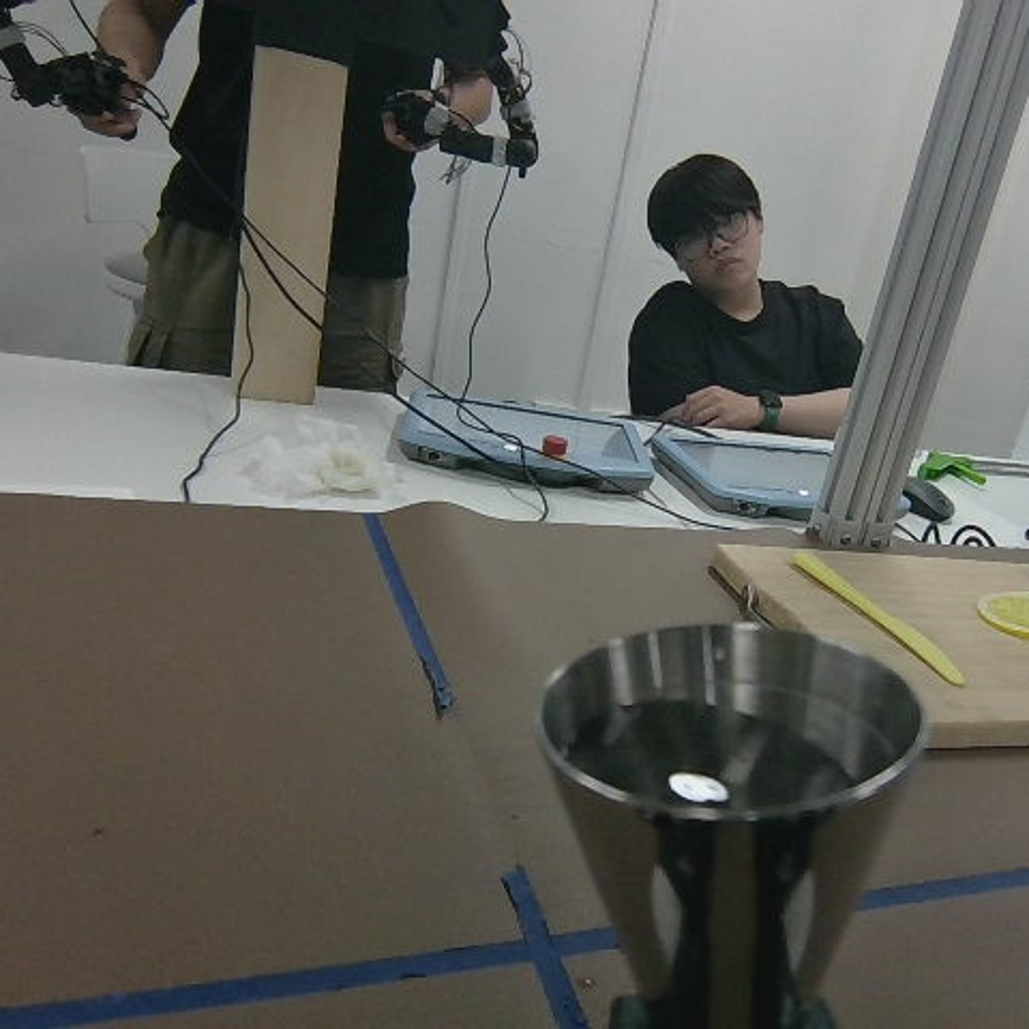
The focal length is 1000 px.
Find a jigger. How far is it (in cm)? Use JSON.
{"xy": [732, 759], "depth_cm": 17.5}
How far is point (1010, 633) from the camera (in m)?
0.686
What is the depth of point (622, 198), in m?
2.611
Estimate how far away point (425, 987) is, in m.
0.327
